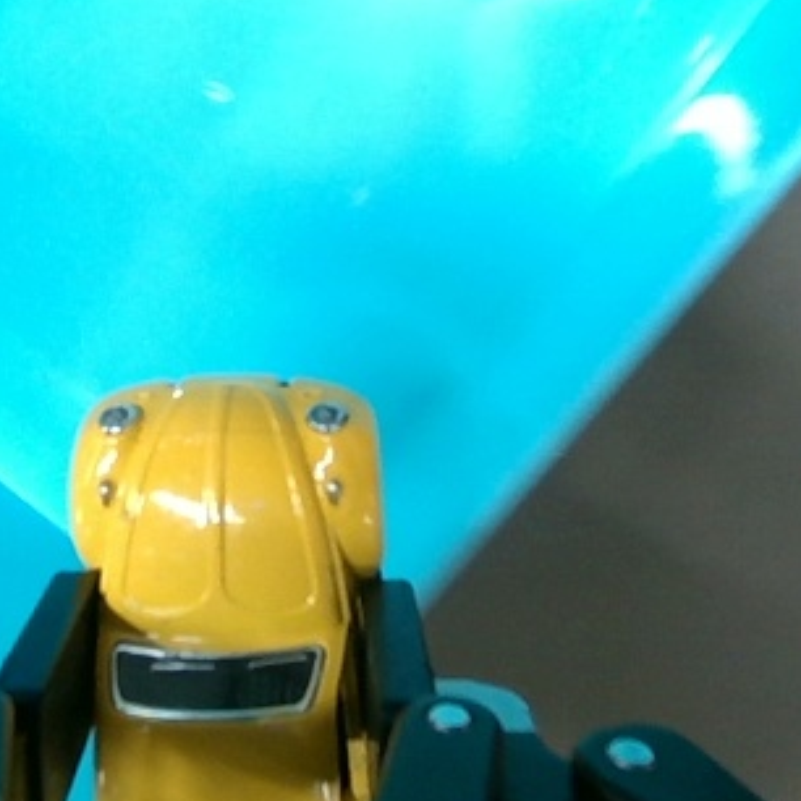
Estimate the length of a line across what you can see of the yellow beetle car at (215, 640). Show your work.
Physical size ≈ 3.5 cm
Edges: (100, 640), (349, 640)
Apparent size = 349 - 100 = 249 px
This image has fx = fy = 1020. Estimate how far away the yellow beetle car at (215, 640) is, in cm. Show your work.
Distance = focal length · physical size / apparent size = 1020 · 3.5 / 249 = 14.3 cm
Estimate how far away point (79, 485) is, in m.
0.152
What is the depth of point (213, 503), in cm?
14.3
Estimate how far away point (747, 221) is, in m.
0.192
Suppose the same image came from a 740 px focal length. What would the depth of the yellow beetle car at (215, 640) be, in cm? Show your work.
Distance = focal length · physical size / apparent size = 740 · 3.5 / 249 = 10.4 cm
